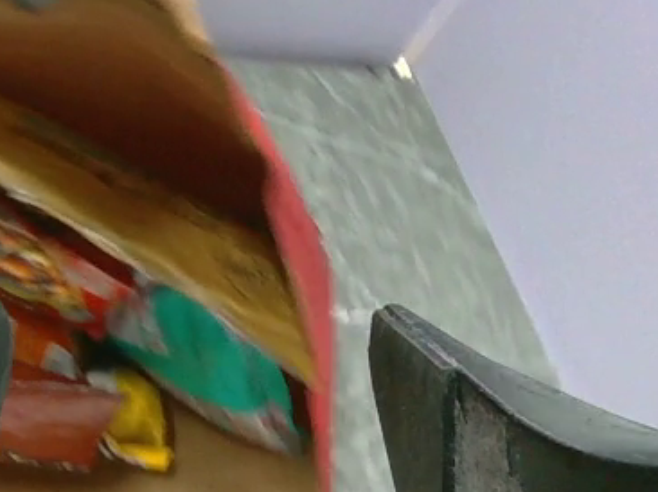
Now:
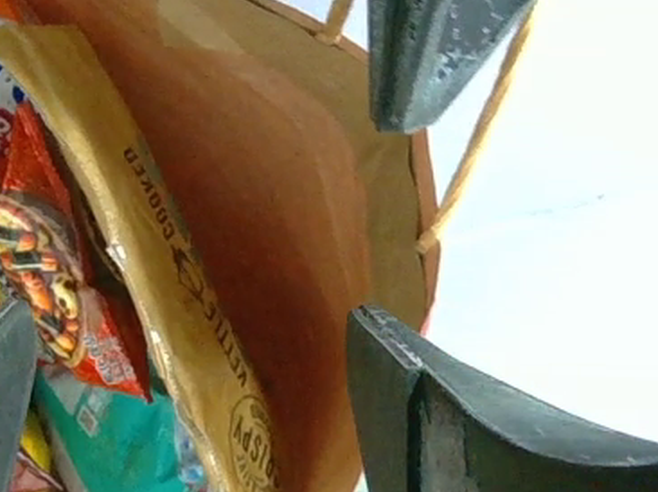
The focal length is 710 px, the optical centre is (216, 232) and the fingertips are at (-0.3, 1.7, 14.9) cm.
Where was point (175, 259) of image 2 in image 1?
[100, 178]
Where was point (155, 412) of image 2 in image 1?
[183, 302]
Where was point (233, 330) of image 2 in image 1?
[190, 200]
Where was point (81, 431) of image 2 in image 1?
[161, 356]
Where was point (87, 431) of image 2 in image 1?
[163, 354]
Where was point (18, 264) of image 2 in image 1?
out of view
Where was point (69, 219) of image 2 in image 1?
out of view
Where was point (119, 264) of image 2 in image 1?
[32, 202]
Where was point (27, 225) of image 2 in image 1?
out of view
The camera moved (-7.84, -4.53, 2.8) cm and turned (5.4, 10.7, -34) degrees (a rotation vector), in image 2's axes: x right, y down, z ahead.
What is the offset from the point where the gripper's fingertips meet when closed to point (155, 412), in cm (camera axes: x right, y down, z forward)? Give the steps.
Same point in image 1: (183, 302)
Lens distortion: small
With the camera's turn undone = (183, 302) rotated by (-5.4, -10.7, 34) degrees = (-1, 298)
Disparity in x = -1 − 155 = -156 px
Pixels from centre = -1 − 216 = -217 px
Depth = (focal length × move right − pixels from centre × move ahead) ÷ disparity = (710 × (-7.84) − (-217) × 2.8) ÷ (-156) = (-5566.4 − (-607.6)) ÷ (-156) = -4958.8 ÷ (-156) = 31.8 cm
Right of the camera = (x − centre x) × depth ÷ focal length = (155 − 216) × 31.8 ÷ 710 = -2.7 cm
Down from the camera = (y − centre y) × depth ÷ focal length = (412 − 232) × 31.8 ÷ 710 = 8.1 cm
From the fingertips = (right, down, depth) − fingertips = (-2.7, 8.1, 31.8) − (-0.3, 1.7, 14.9) = (-2.4, 6.4, 16.9) cm
If I closed now, would that point be between the fingertips? no
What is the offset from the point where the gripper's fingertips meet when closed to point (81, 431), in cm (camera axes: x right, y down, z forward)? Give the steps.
Same point in image 1: (161, 356)
Lens distortion: small
With the camera's turn undone = (161, 356) rotated by (-5.4, -10.7, 34) degrees = (-55, 334)
Disparity in x = -55 − 81 = -136 px
Pixels from centre = -55 − 216 = -271 px
Depth = (focal length × move right − pixels from centre × move ahead) ÷ disparity = (710 × (-7.84) − (-271) × 2.8) ÷ (-136) = (-5566.4 − (-758.8)) ÷ (-136) = -4807.6 ÷ (-136) = 35.4 cm
Right of the camera = (x − centre x) × depth ÷ focal length = (81 − 216) × 35.4 ÷ 710 = -6.7 cm
Down from the camera = (y − centre y) × depth ÷ focal length = (431 − 232) × 35.4 ÷ 710 = 9.9 cm
From the fingertips = (right, down, depth) − fingertips = (-6.7, 9.9, 35.4) − (-0.3, 1.7, 14.9) = (-6.4, 8.2, 20.5) cm
If I closed now, would that point be between the fingertips? no
